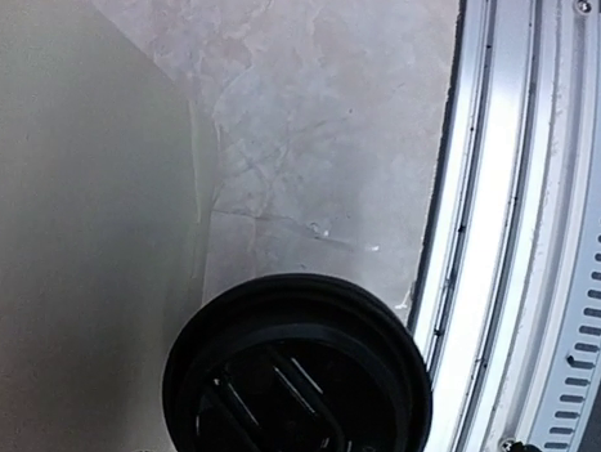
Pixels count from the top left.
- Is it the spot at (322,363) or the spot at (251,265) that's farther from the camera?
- The spot at (251,265) lies farther out.
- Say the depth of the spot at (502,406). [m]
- Roughly 0.232 m from the viewpoint.
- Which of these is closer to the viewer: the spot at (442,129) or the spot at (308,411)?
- It's the spot at (308,411).
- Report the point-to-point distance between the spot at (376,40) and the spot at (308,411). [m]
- ~0.201 m
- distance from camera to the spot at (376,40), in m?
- Maybe 0.241 m.
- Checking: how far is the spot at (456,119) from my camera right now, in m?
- Estimated at 0.237 m.
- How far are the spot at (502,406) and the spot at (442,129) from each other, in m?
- About 0.163 m, straight-line.
